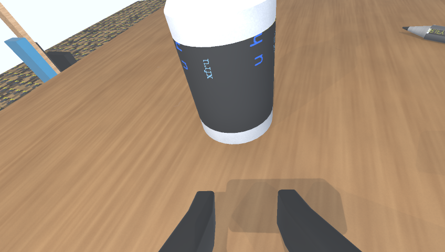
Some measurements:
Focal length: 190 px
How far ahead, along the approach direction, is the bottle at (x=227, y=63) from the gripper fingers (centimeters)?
Roughly 2.4 centimeters.
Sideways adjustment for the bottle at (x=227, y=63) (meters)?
0.010 meters left.
